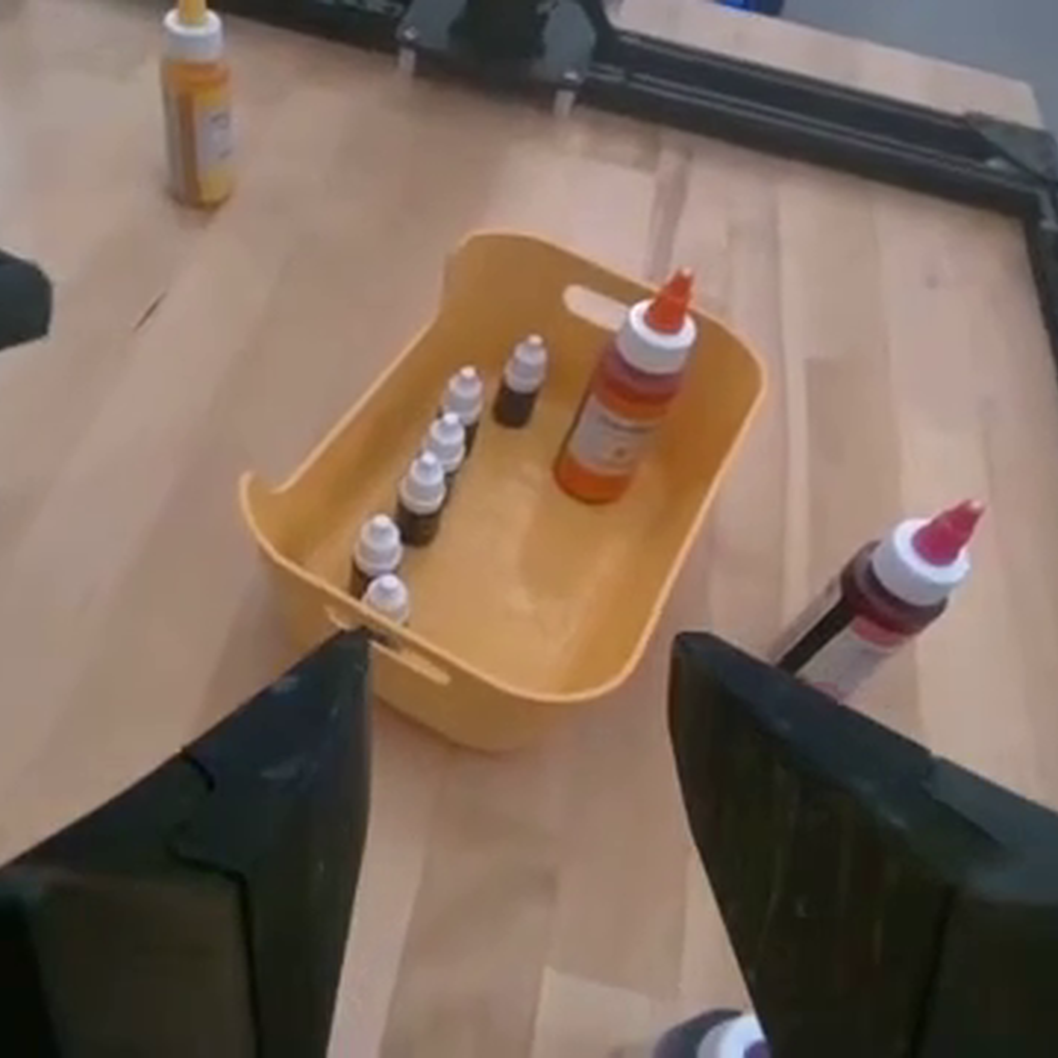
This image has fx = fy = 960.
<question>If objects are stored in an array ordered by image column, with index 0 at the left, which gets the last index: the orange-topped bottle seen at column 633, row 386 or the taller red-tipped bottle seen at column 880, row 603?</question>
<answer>the taller red-tipped bottle</answer>
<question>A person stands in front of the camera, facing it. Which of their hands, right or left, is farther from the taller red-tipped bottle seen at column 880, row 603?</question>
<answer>right</answer>
